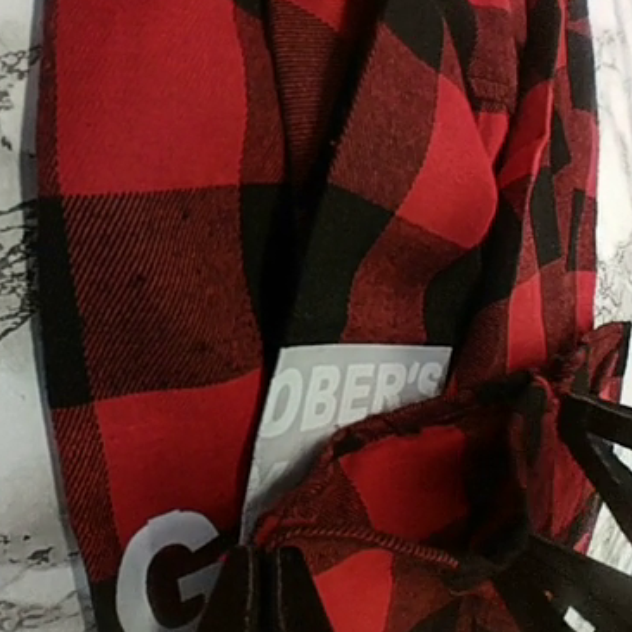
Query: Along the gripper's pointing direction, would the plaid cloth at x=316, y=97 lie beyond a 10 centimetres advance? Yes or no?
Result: No
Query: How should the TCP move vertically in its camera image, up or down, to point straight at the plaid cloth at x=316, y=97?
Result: Up
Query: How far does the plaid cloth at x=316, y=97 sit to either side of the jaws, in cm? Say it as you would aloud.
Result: One centimetre to the right
